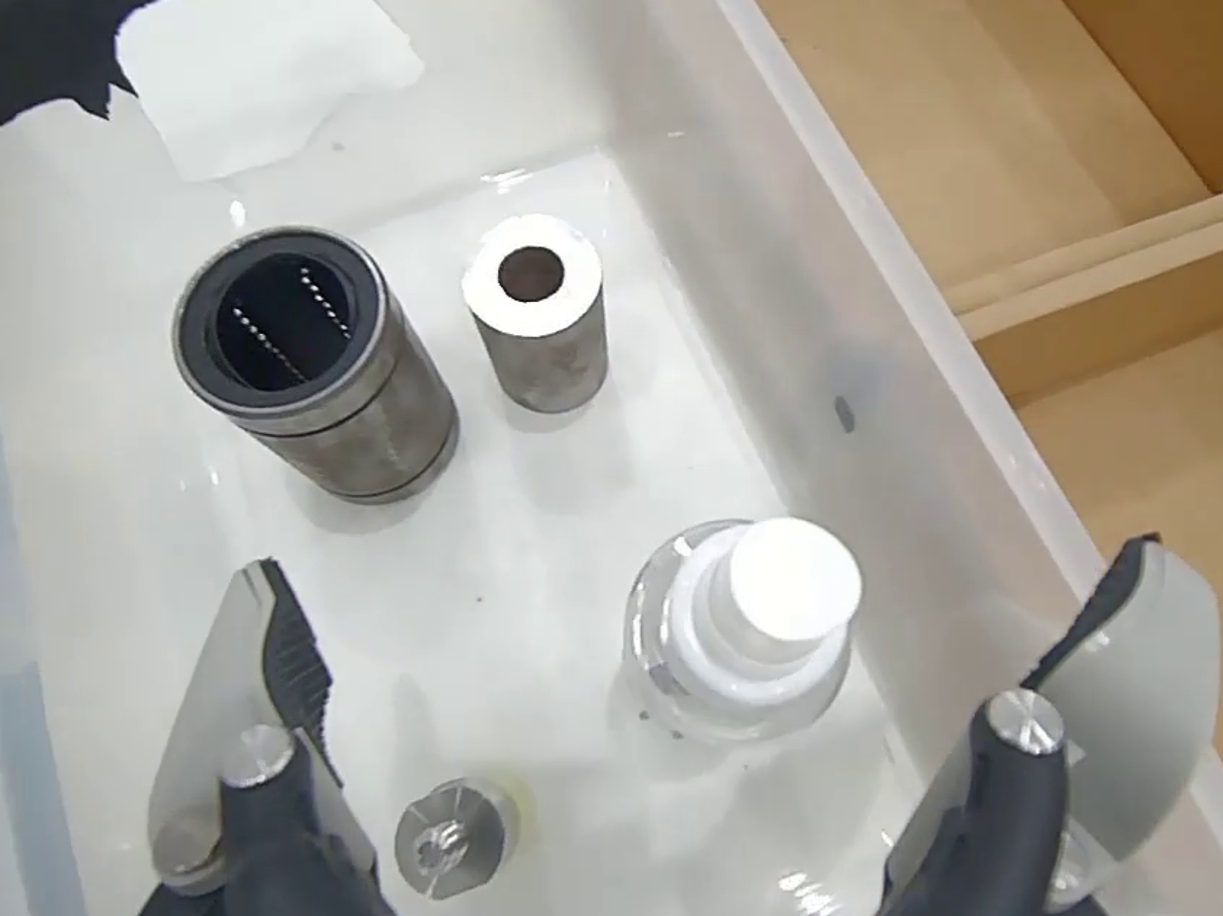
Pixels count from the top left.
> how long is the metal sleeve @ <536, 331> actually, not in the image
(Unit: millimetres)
roughly 60 millimetres
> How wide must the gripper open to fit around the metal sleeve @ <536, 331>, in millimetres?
roughly 34 millimetres
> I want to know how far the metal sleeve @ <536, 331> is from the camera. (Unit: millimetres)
roughly 184 millimetres
